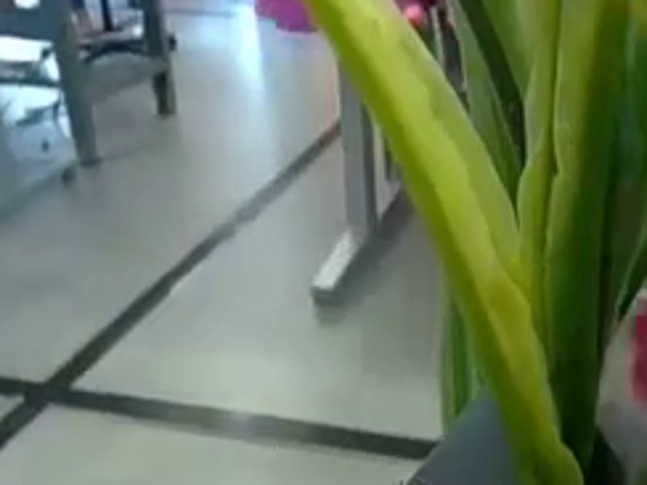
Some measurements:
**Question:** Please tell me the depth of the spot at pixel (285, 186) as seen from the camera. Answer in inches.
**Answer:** It's roughly 117.6 inches from the lens.

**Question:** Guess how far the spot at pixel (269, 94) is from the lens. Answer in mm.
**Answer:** Somewhere near 3861 millimetres.

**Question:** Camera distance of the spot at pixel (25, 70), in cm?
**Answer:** It's roughly 335.2 centimetres from the lens.

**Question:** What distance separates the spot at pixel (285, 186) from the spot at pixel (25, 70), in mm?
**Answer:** It's about 1083 millimetres.

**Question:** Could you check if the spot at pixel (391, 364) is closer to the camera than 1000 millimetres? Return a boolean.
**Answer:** False

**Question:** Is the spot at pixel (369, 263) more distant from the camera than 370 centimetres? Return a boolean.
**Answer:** False

